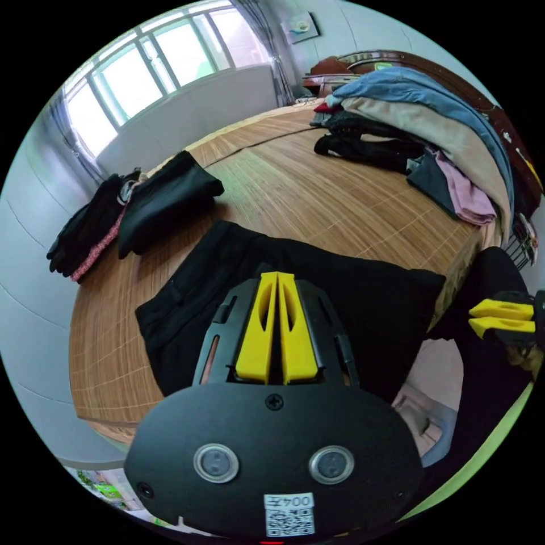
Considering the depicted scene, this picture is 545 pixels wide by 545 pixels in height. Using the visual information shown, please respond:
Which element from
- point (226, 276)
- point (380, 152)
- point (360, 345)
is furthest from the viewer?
point (380, 152)

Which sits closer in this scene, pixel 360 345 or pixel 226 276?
pixel 360 345

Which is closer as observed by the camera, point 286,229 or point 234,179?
point 286,229

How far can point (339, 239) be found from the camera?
1.100ft

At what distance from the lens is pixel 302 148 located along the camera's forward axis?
610mm

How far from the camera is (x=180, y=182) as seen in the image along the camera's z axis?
1.641ft

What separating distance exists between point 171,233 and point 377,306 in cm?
66.4

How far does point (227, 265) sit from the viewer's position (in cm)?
33.2

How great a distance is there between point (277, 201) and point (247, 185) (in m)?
0.178

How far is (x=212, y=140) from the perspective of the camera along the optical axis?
45.84 inches

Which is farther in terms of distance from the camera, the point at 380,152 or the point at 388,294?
the point at 380,152

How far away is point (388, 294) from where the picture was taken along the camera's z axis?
0.239m

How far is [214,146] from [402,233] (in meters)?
1.403

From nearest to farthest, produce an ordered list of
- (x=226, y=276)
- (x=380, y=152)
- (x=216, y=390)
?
(x=216, y=390), (x=226, y=276), (x=380, y=152)

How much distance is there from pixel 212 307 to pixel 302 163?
60.4 cm

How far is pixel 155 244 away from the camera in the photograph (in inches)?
20.59

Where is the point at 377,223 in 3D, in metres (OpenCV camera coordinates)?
(0.253, -0.130, 0.330)

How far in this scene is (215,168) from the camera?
2.305 ft

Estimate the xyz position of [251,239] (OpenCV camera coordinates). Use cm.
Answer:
(-4.7, -8.1, 33.6)

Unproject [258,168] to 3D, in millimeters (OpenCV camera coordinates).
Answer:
(-65, -456, 582)

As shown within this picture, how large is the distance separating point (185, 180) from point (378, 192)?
0.664 meters

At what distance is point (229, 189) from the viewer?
553 millimetres

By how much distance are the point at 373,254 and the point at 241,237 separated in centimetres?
28.9
